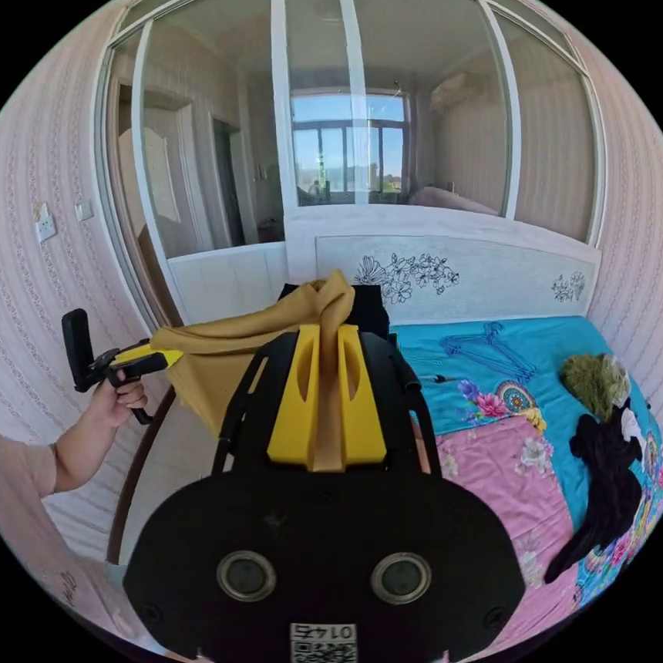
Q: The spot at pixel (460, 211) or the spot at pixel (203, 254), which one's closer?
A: The spot at pixel (460, 211)
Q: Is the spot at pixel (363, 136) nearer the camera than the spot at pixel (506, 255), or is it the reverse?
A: The spot at pixel (363, 136)
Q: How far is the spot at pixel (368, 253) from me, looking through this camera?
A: Around 707 millimetres
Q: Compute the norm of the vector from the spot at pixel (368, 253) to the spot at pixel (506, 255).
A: Around 600 millimetres
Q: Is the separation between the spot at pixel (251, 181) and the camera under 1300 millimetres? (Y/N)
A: Y
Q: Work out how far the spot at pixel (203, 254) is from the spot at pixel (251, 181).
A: Around 382 millimetres
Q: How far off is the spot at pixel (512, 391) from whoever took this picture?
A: Around 599 millimetres
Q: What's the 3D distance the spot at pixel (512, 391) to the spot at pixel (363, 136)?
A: Around 1030 millimetres
